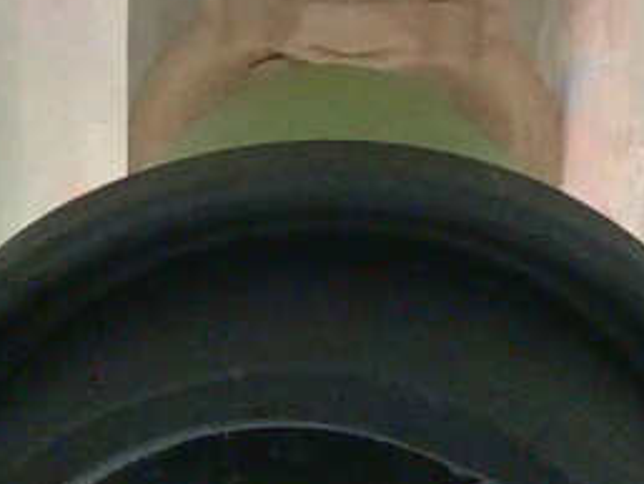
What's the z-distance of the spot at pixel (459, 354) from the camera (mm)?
approx. 73 millimeters
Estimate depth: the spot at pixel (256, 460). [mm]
approx. 74 millimeters
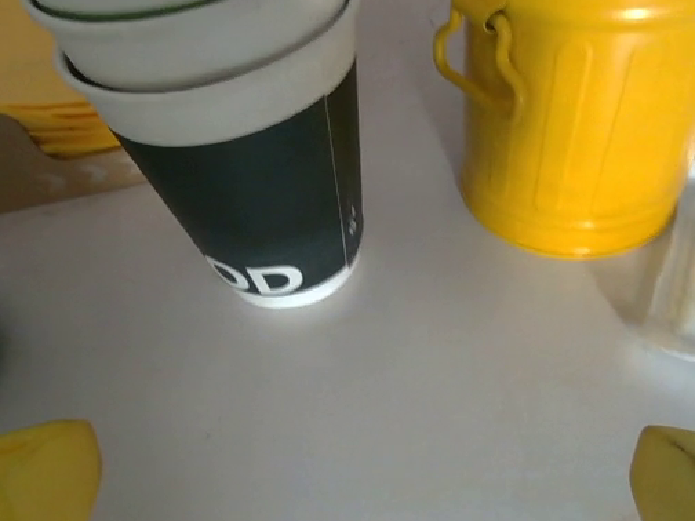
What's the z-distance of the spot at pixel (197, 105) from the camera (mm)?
approx. 131 millimeters
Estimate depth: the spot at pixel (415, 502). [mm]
approx. 164 millimeters
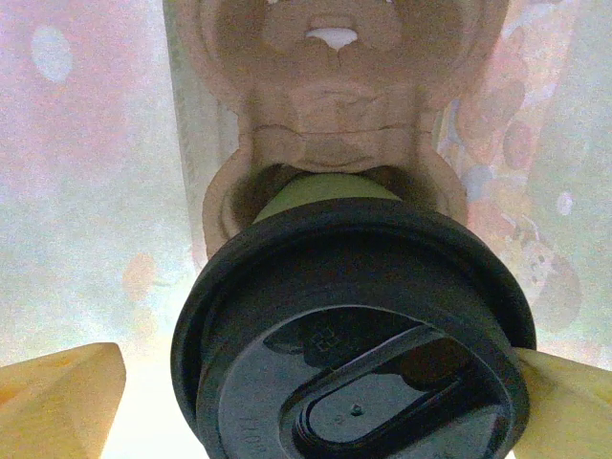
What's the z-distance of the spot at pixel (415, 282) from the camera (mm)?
approx. 76 millimeters
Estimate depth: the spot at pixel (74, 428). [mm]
approx. 76 millimeters
